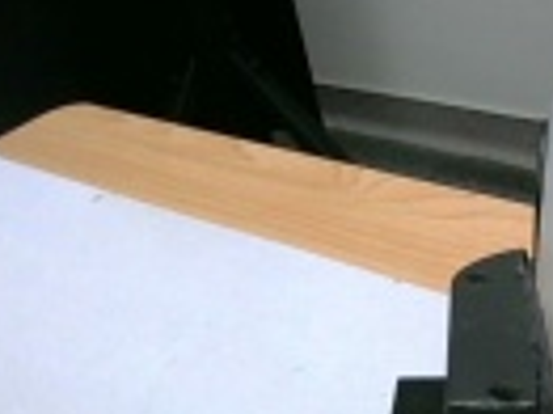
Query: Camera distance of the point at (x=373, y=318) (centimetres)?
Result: 36.9 centimetres
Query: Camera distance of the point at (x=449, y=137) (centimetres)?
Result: 178.1 centimetres
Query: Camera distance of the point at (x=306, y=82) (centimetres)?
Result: 163.1 centimetres
